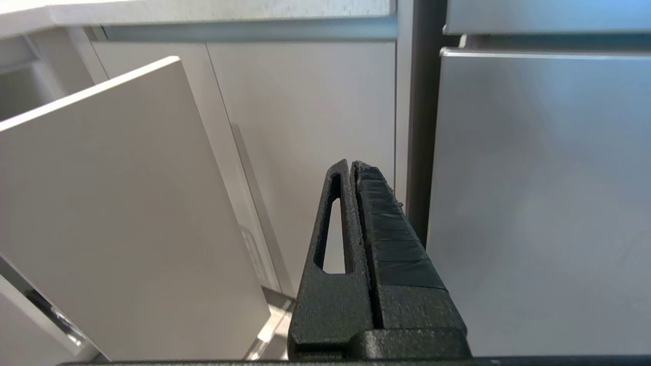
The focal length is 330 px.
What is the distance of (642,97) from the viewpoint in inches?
10.36

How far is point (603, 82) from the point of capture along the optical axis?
268 millimetres

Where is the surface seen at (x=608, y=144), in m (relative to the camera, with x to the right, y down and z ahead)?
(0.256, -0.034, 0.291)

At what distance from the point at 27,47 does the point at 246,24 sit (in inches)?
18.46

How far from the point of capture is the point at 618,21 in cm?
26.0

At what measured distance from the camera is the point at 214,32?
0.496m

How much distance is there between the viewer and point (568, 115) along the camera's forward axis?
0.957 feet

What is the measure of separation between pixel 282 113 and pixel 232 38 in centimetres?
13.1

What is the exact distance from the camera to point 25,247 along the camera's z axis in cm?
35.2

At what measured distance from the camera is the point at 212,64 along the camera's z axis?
1.757 ft

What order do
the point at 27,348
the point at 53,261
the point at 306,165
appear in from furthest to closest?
the point at 27,348 > the point at 306,165 > the point at 53,261

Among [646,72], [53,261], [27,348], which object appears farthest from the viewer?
[27,348]

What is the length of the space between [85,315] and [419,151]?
51.5cm

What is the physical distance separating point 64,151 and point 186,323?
1.218ft

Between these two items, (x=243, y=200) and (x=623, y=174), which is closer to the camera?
(x=623, y=174)

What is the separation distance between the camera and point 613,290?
1.202 feet

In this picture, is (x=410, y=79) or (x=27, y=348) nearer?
(x=410, y=79)

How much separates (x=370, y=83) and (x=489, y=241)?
253 millimetres

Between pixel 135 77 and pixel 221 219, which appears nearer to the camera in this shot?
pixel 135 77

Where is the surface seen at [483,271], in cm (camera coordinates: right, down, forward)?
(21.2, 11.9, 43.3)

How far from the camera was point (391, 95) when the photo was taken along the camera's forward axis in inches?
17.20

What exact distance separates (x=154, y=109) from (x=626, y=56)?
52.1 centimetres

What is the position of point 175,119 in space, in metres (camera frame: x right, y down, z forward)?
(-0.226, -0.095, 0.490)
